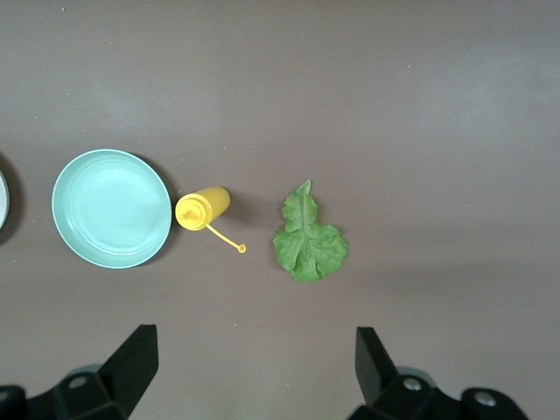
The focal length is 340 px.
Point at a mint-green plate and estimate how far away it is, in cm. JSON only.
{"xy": [111, 201], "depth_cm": 56.5}
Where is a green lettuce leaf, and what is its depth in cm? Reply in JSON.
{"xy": [311, 248], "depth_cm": 56.6}
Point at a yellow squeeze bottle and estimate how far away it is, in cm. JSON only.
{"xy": [199, 207], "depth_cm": 41.9}
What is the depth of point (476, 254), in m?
0.568
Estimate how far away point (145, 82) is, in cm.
53.7
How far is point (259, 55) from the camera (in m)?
0.525
